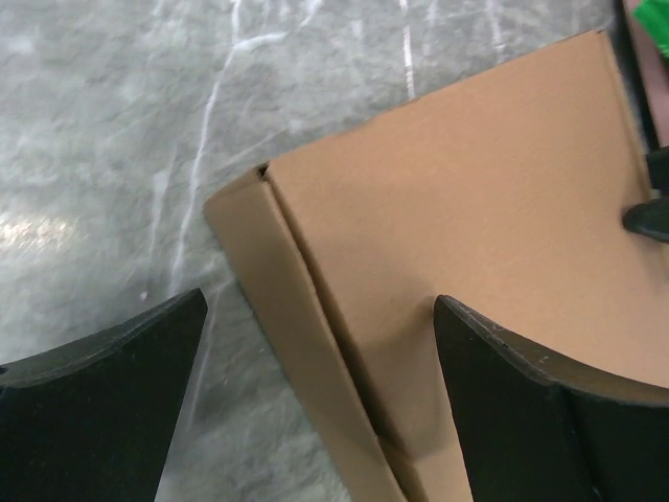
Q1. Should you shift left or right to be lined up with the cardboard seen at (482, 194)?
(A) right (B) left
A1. A

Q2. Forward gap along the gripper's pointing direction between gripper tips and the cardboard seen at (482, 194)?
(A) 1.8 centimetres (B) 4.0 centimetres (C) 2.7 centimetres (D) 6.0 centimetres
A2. D

